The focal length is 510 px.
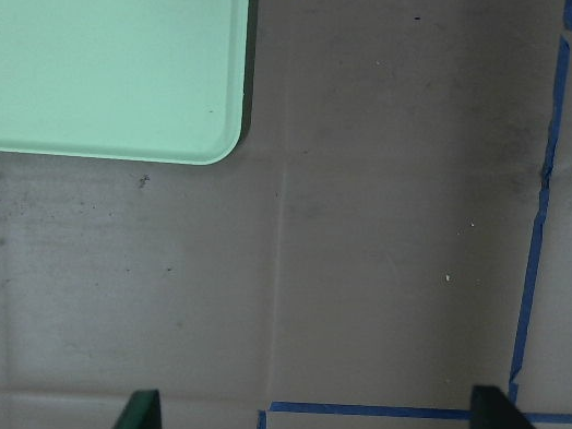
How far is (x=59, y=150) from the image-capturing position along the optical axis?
16.83 inches

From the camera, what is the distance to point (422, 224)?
17.88 inches

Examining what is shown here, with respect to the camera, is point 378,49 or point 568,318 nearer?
point 378,49

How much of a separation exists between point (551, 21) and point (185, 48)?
30.7 cm

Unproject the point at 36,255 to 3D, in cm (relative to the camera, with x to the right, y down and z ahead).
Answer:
(-22.2, 3.7, 44.6)

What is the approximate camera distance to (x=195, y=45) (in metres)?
0.419

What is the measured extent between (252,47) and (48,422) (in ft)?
1.289

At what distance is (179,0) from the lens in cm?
41.3

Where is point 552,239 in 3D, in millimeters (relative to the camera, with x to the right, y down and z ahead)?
(240, 23, 461)

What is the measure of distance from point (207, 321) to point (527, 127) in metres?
0.330

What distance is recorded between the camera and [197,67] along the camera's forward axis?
0.422m

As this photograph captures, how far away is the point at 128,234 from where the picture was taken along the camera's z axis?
44.6cm

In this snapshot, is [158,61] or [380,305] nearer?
[158,61]

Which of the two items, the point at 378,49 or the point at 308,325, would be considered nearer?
the point at 378,49

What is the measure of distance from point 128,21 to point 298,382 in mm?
351

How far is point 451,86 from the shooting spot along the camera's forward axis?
0.435 m

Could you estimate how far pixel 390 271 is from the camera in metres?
0.460

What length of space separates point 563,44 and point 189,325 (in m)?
0.406

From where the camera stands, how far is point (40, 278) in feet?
1.475

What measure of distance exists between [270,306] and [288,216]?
8.4cm

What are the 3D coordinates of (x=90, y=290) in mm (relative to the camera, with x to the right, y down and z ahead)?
(-176, 69, 453)
